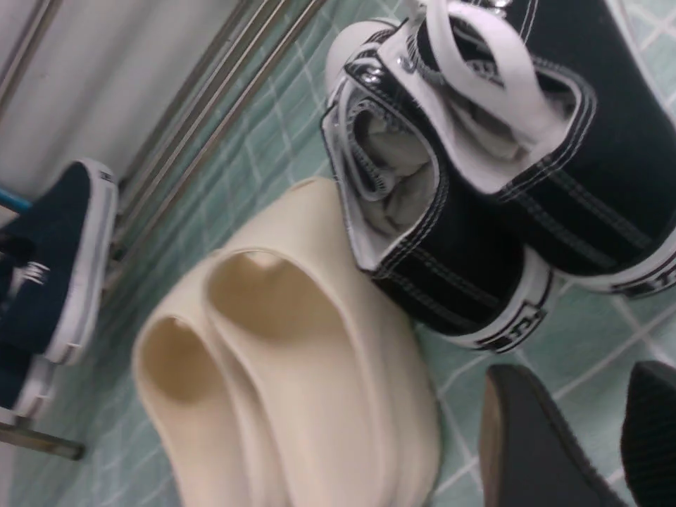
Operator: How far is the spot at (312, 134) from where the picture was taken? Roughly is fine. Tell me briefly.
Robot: The depth is 50 centimeters.
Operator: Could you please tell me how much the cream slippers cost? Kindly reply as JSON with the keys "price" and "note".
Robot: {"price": null, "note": "The price can't be told from the photo."}
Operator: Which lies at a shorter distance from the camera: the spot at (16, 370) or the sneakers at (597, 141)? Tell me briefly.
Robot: The sneakers at (597, 141) sits closer.
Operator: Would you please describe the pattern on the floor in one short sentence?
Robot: The floor has a grid of pale lines between green tiles.
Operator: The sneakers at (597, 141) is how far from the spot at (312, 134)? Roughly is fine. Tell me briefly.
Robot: That's roughly 31 centimeters.
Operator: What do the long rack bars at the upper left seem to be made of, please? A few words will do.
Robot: Shiny metal, it seems.
